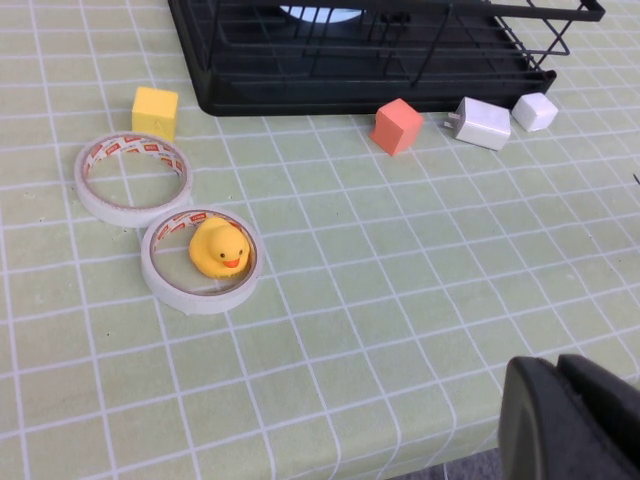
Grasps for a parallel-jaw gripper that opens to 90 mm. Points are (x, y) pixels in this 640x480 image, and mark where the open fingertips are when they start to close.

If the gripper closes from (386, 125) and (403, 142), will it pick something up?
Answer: No

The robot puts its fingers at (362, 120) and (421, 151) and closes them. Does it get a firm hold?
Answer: Yes

